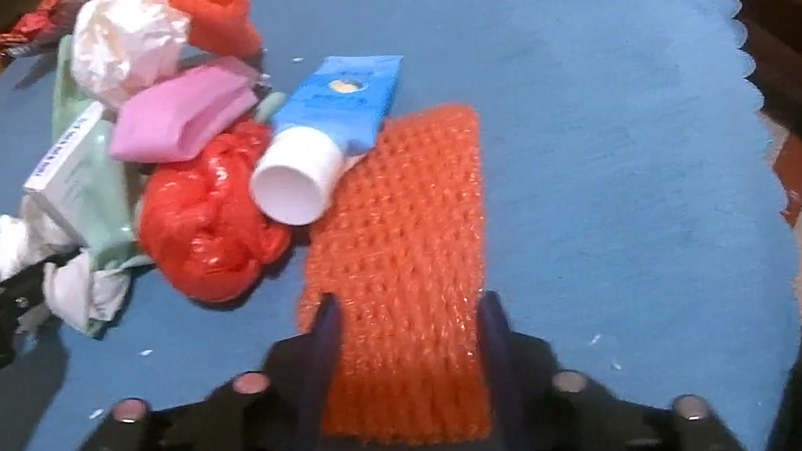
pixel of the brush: Not in frame.
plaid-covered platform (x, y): Not found.
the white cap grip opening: 0.03 metres.
